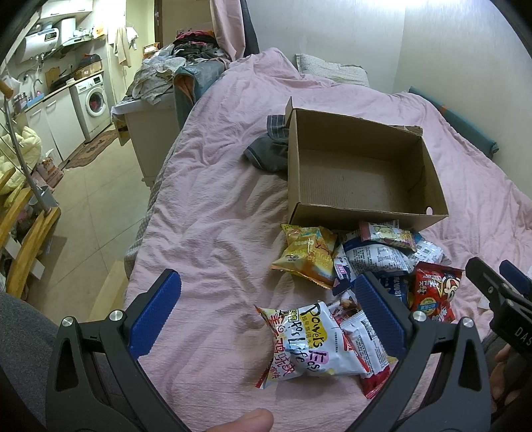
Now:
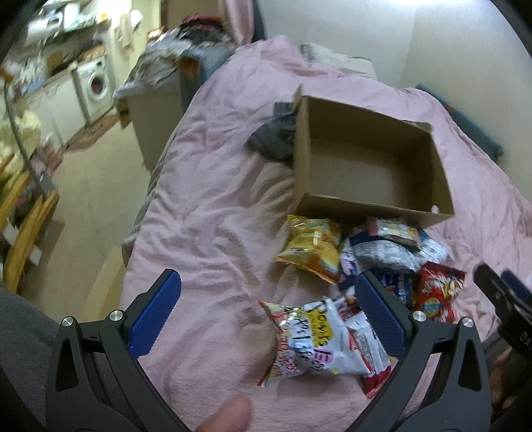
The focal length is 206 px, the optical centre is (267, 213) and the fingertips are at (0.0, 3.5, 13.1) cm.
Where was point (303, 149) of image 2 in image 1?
[294, 161]
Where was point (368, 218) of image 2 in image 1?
[361, 224]
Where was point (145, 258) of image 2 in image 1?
[147, 269]
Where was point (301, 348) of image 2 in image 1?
[296, 350]
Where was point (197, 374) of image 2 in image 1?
[198, 378]
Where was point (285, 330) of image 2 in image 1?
[280, 332]
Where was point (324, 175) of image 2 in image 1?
[316, 185]
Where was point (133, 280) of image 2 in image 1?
[135, 291]
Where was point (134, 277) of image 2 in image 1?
[136, 288]
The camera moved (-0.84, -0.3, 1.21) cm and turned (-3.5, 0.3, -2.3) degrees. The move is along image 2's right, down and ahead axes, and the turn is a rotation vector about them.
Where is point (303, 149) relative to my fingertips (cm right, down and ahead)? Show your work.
In image 1: (294, 161)
Lens distortion: small
With the camera's turn undone = (294, 161) rotated by (3.5, -0.3, 2.3) degrees = (296, 149)
Shift in x = 296 − 303 = -7 px, too small to triangulate
Depth ≈ 27.0 cm
Right of the camera ≈ 4.9 cm
Down from the camera ≈ -8.8 cm
From the fingertips = (right, down, depth) − fingertips = (4.9, -8.8, 27.0) − (0.0, 3.5, 13.1) = (4.9, -12.3, 13.9) cm
Between the fingers? no
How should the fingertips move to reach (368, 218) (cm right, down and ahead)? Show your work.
In image 1: (361, 224)
Lens distortion: small
With the camera's turn undone = (361, 224) rotated by (3.5, -0.3, 2.3) degrees = (359, 215)
Shift in x = 359 − 368 = -9 px, too small to triangulate
Depth ≈ 25.3 cm
Right of the camera ≈ 13.7 cm
Down from the camera ≈ 0.7 cm
From the fingertips = (right, down, depth) − fingertips = (13.7, 0.7, 25.3) − (0.0, 3.5, 13.1) = (13.7, -2.8, 12.2) cm
Between the fingers? no
